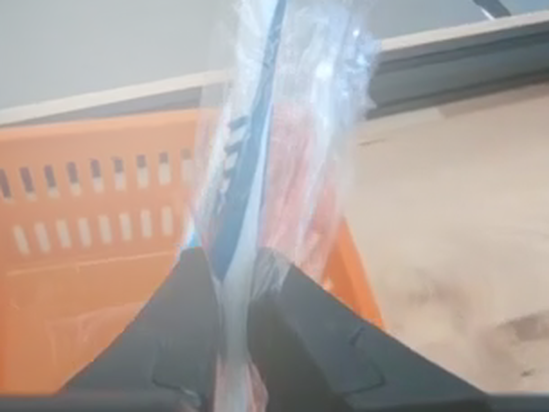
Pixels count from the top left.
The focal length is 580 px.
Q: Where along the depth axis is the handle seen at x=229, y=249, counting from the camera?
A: Around 0.100 metres.
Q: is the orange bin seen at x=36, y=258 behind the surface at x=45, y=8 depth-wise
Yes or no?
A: No.
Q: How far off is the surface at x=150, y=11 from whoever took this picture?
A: Around 1.631 metres.
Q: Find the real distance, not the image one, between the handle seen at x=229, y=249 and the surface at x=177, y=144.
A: Around 0.078 metres.
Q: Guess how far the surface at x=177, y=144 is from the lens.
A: Around 0.171 metres.
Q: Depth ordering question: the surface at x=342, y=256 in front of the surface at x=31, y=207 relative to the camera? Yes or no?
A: Yes.
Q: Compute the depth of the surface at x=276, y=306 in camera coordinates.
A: Around 0.081 metres.
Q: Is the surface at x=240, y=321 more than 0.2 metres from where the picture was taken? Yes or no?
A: No.
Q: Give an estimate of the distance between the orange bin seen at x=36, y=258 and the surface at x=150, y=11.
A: Around 1.578 metres.
